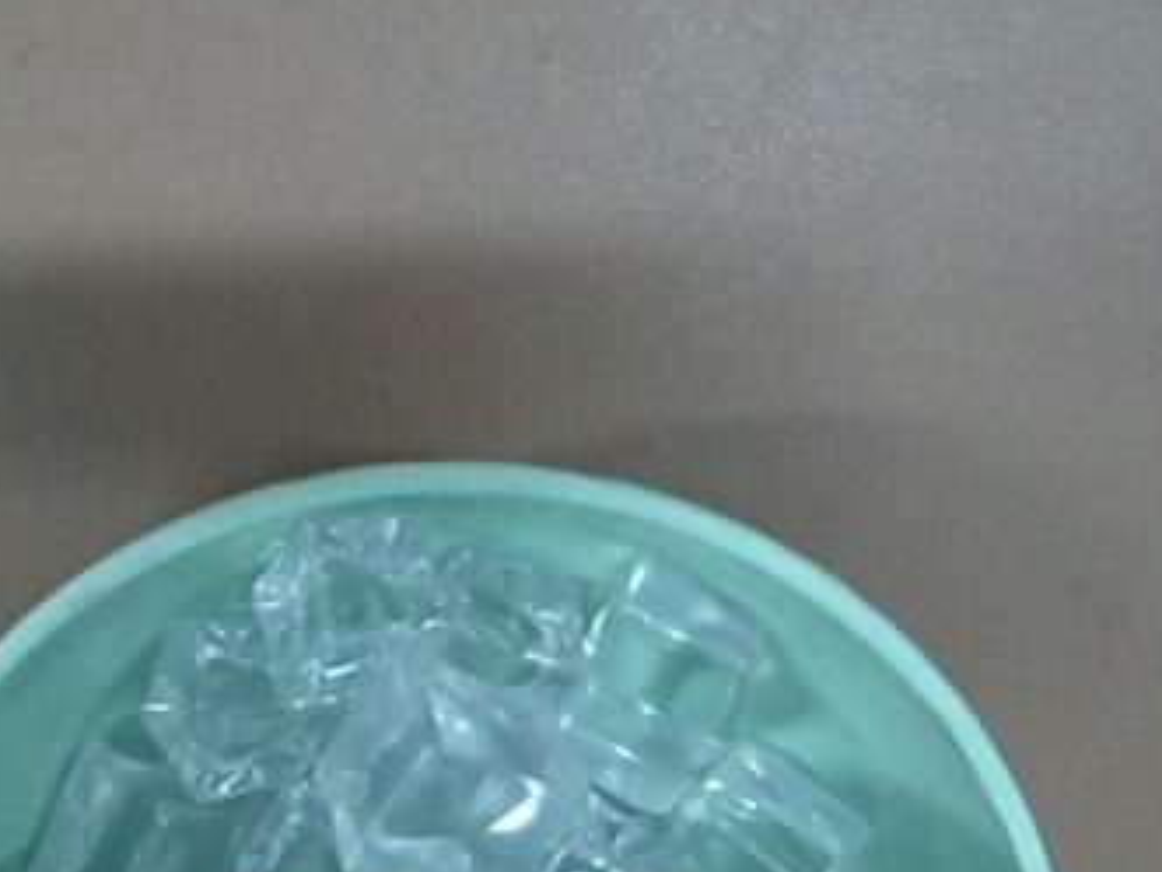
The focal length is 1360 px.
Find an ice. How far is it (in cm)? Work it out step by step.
Pixel: (218, 716)
Edges: (159, 745), (272, 682)
Size in the image = sqrt((272 - 159)**2 + (745 - 682)**2) = 129 px
True size ~ 1.7 cm
Distance from the camera = focal length * true size / size in the image = 1360 * 1.7 / 129 = 17.9 cm
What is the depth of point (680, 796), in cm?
17.5
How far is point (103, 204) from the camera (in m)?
0.184
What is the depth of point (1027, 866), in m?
0.145
